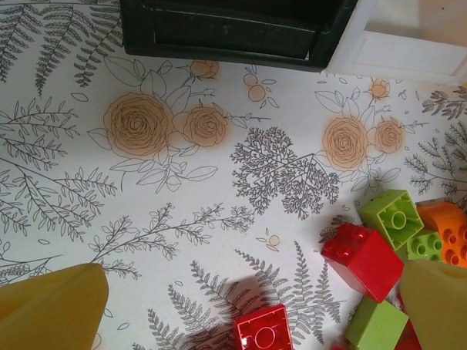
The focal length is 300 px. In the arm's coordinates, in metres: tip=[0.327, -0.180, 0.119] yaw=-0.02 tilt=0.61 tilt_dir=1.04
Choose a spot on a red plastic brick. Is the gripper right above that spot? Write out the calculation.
Red plastic brick: at (362, 262)
Spot straight below the gripper: (200, 231)
Gap right in the image ≈ 0.098 m
Gap up in the image ≈ -0.021 m
Image right, in the arm's axes = (cos(yaw), sin(yaw)) = (cos(-0.02), sin(-0.02)) = (1.000, -0.020)
Image up, in the arm's axes = (-sin(yaw), cos(yaw)) = (0.020, 1.000)
Move = gap right · image right + gap up · image up = 0.098 · (1.000, -0.020) + (-0.021) · (0.020, 1.000) = (0.098, -0.023) m
Goal = tip + move = (0.327, -0.180) + (0.098, -0.023) = (0.425, -0.203) m
Length of the move = √(0.098² + (-0.023)²) = 0.101 m
Lined up (within 0.02 m)? 0.101 ≥ 0.02, so no
